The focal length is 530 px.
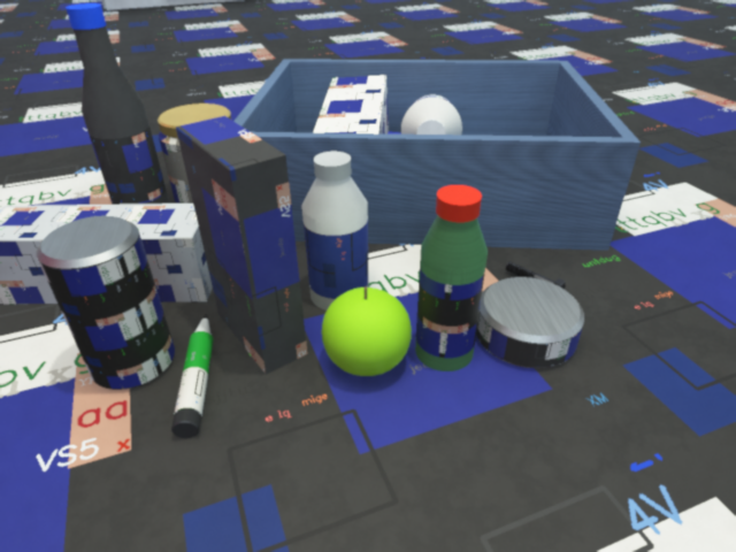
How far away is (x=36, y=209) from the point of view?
50.7 cm

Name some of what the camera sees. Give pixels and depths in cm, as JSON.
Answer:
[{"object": "bottle", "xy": [451, 281], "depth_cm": 37.4}, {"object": "box", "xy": [247, 236], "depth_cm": 35.3}, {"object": "marker", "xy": [193, 383], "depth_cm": 39.4}]

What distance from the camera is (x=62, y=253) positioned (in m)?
0.350

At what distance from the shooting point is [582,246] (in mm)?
566

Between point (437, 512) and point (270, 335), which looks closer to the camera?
point (437, 512)

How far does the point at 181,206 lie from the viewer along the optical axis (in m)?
0.509

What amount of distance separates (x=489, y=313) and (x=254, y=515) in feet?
0.751

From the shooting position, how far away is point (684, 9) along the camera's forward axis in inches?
66.62

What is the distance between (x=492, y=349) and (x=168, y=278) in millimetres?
295

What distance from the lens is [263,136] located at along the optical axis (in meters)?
0.522

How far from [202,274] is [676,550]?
0.412 meters

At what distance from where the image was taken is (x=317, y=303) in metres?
0.493

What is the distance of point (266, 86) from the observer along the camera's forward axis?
0.657 m

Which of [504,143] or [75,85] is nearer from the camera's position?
[504,143]

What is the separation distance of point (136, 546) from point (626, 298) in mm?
445

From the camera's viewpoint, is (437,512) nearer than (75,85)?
Yes

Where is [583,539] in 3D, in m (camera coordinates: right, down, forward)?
(0.127, 0.156, 0.314)

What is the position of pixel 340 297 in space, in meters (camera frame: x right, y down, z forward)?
(-0.021, 0.016, 0.410)
